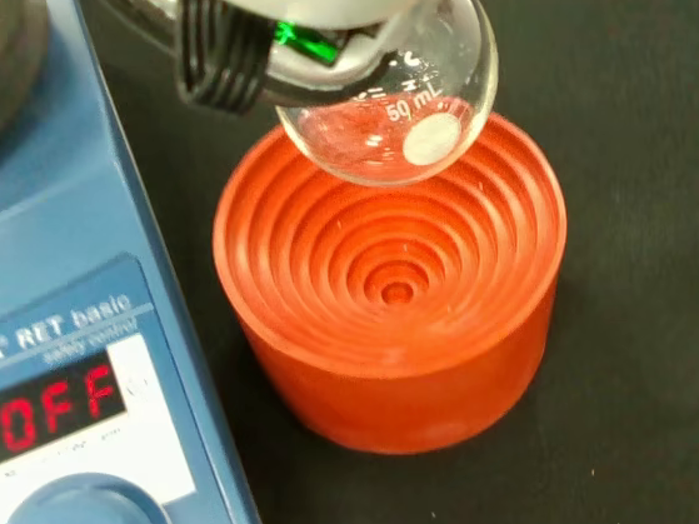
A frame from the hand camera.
How far is point (x=488, y=480) to the stand @ (x=394, y=290)?
Approx. 6.3 centimetres.
what depth is the stand @ (x=394, y=290) at
Approx. 23.8 centimetres.
Looking at this photo, is point (x=668, y=230) or point (x=494, y=323) farther from where the picture was taken?
Point (x=668, y=230).
Could you work out the distance between point (x=494, y=323) and point (x=594, y=514)?
Approx. 6.6 centimetres.
In this picture, how far from the camera is point (x=488, y=480)?
Approx. 22.1 centimetres.
Which of the two, point (x=213, y=189) or point (x=424, y=191), is further from the camera?
Point (x=213, y=189).
Find the distance between point (x=55, y=208) and the camera.
Approx. 20.2 centimetres.
Can you measure point (x=213, y=189) to point (x=55, y=208)?
Approx. 9.1 centimetres.
